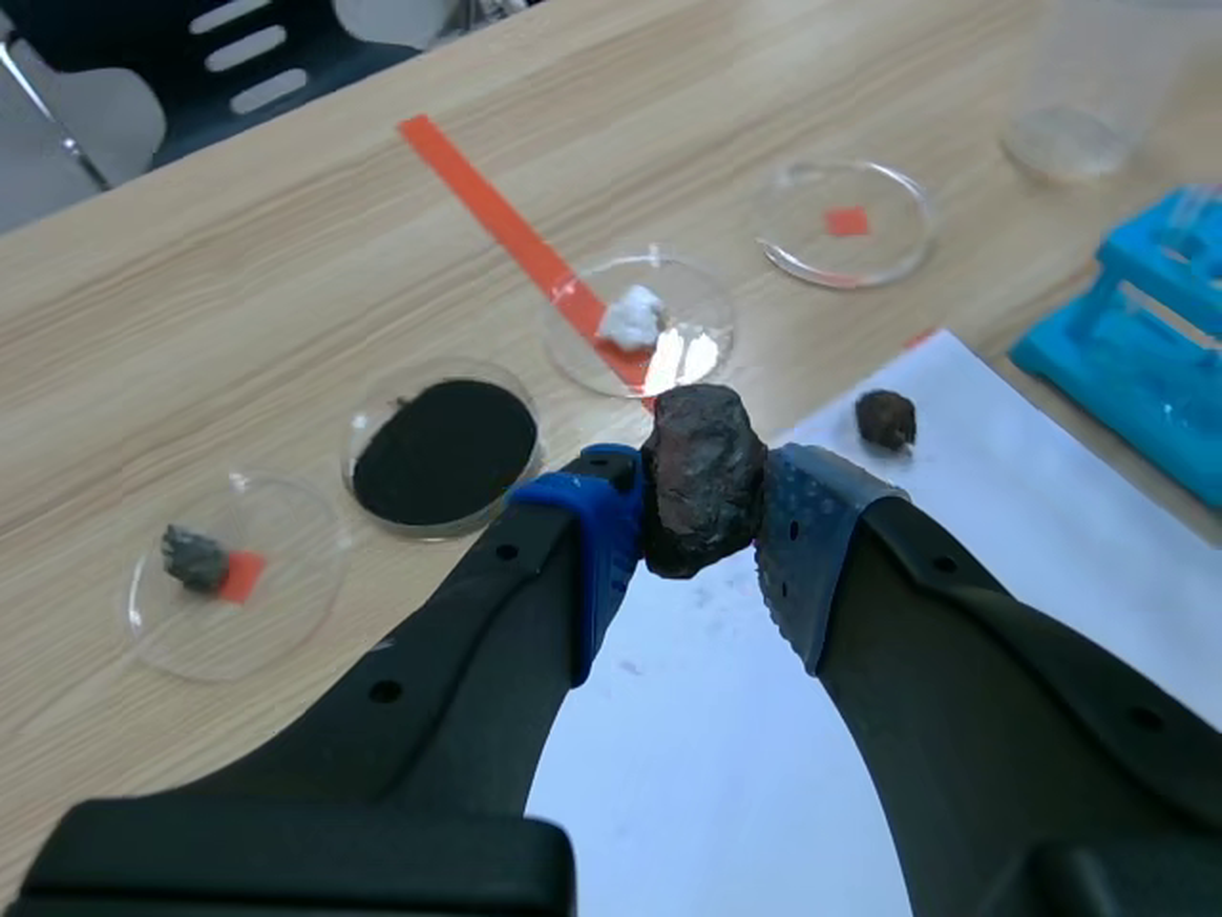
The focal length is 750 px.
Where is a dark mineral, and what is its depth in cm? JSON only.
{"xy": [707, 457], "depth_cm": 12.6}
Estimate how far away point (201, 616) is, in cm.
29.7
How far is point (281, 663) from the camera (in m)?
0.284
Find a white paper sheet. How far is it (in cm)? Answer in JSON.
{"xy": [707, 784], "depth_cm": 25.1}
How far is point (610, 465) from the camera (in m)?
0.133
